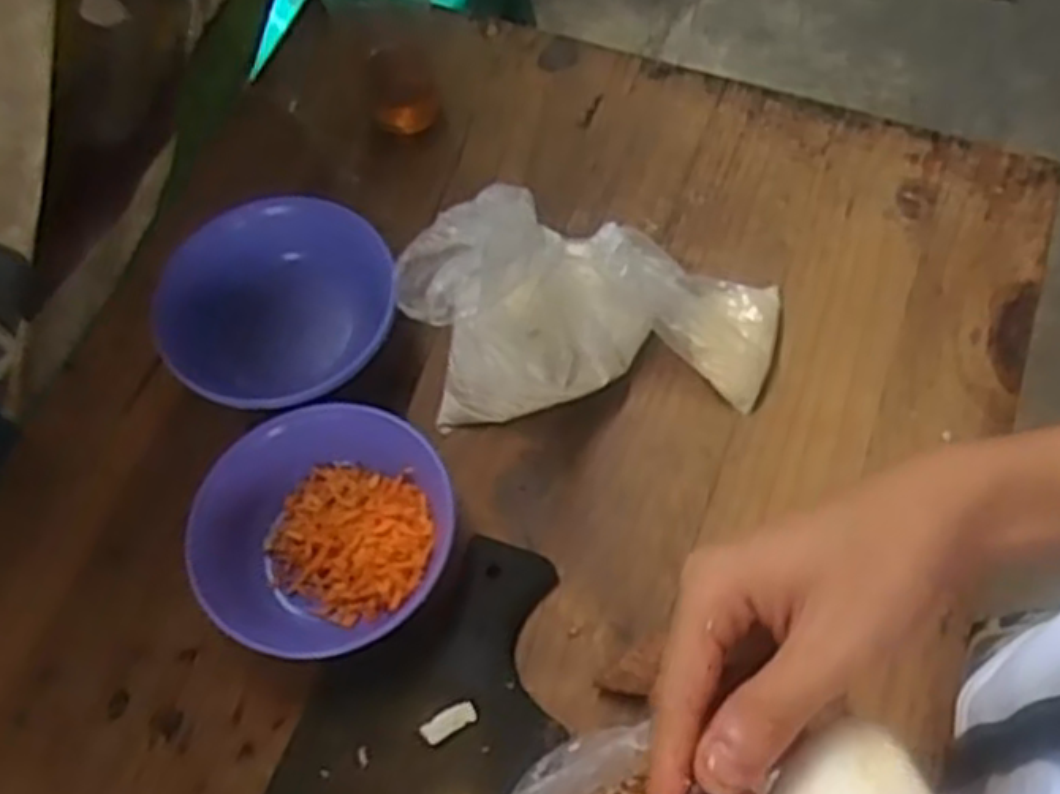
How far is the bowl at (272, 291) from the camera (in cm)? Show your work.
Edge pixels: (153, 304), (395, 304)
Physical size ≈ 15.8 cm
Size in the image = 395 - 153 = 242 px
Focal length ≈ 1030 px
Distance from the camera = focal length * physical size / size in the image = 1030 * 15.8 / 242 = 67.2 cm
